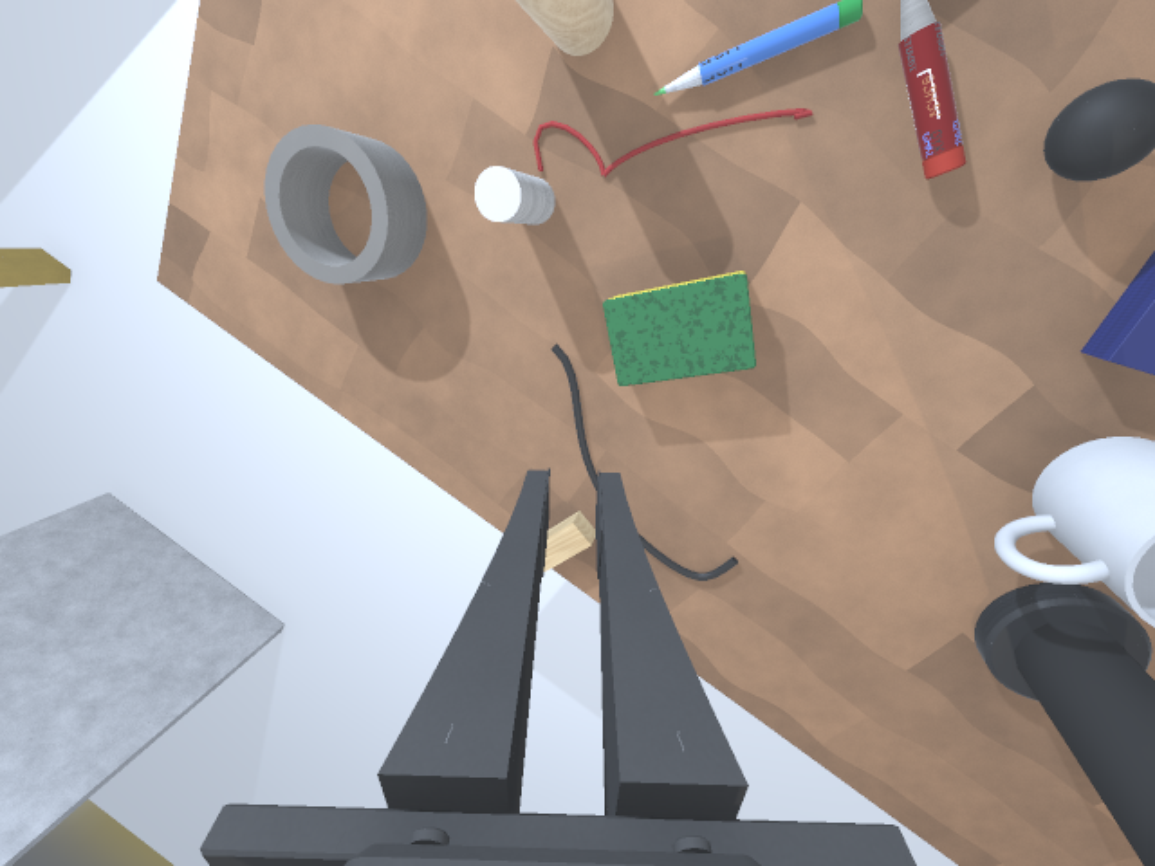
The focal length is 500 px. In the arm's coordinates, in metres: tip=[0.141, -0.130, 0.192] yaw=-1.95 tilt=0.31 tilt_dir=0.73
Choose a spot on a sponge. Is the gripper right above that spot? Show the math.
Sponge: pixel (681, 331)
Going straight down, the gripper lands at: (663, 351)
Offset right in the picture ≈ 0.010 m
Offset up in the picture ≈ 0.015 m
Picture right, in the arm's axes = (cos(yaw), sin(yaw)) = (cos(-1.95), sin(-1.95)) = (-0.370, -0.929)
Picture up, in the arm's axes = (-sin(yaw), cos(yaw)) = (0.929, -0.370)
Move = offset right * picture right + offset up * picture up = 0.010 * (-0.370, -0.929) + 0.015 * (0.929, -0.370) = (0.010, -0.015) m
Goal = tip + move = (0.141, -0.130) + (0.010, -0.015) = (0.151, -0.145) m
Length of the move = sqrt(0.010^2 + (-0.015)^2) = 0.018 m
Lined up (within 0.02 m)? 0.018 < 0.02, so yes
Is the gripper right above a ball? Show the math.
Ball: pixel (1103, 130)
Going straight down, the gripper lands at: (663, 351)
Offset right in the picture ≈ 0.191 m
Offset up in the picture ≈ 0.123 m
Picture right, in the arm's axes = (cos(yaw), sin(yaw)) = (cos(-1.95), sin(-1.95)) = (-0.370, -0.929)
Picture up, in the arm's axes = (-sin(yaw), cos(yaw)) = (0.929, -0.370)
Move = offset right * picture right + offset up * picture up = 0.191 * (-0.370, -0.929) + 0.123 * (0.929, -0.370) = (0.044, -0.223) m
Goal = tip + move = (0.141, -0.130) + (0.044, -0.223) = (0.185, -0.353) m
Length of the move = sqrt(0.044^2 + (-0.223)^2) = 0.227 m
Lined up (within 0.02 m)? 0.227 >= 0.02, so no
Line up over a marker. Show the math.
Marker: pixel (769, 46)
Going straight down, the gripper lands at: (663, 351)
Offset right in the picture ≈ 0.040 m
Offset up in the picture ≈ 0.171 m
Picture right, in the arm's axes = (cos(yaw), sin(yaw)) = (cos(-1.95), sin(-1.95)) = (-0.370, -0.929)
Picture up, in the arm's axes = (-sin(yaw), cos(yaw)) = (0.929, -0.370)
Move = offset right * picture right + offset up * picture up = 0.040 * (-0.370, -0.929) + 0.171 * (0.929, -0.370) = (0.144, -0.100) m
Goal = tip + move = (0.141, -0.130) + (0.144, -0.100) = (0.285, -0.230) m
Length of the move = sqrt(0.144^2 + (-0.100)^2) = 0.175 m
Lined up already (within 0.02 m)? 0.175 >= 0.02, so no
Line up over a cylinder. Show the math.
Cylinder: pixel (513, 197)
Going straight down, the gripper lands at: (663, 351)
Offset right in the picture ≈ -0.093 m
Offset up in the picture ≈ 0.090 m
Picture right, in the arm's axes = (cos(yaw), sin(yaw)) = (cos(-1.95), sin(-1.95)) = (-0.370, -0.929)
Picture up, in the arm's axes = (-sin(yaw), cos(yaw)) = (0.929, -0.370)
Move = offset right * picture right + offset up * picture up = -0.093 * (-0.370, -0.929) + 0.090 * (0.929, -0.370) = (0.118, 0.053) m
Goal = tip + move = (0.141, -0.130) + (0.118, 0.053) = (0.259, -0.077) m
Length of the move = sqrt(0.118^2 + 0.053^2) = 0.129 m
Lined up already (within 0.02 m)? 0.129 >= 0.02, so no
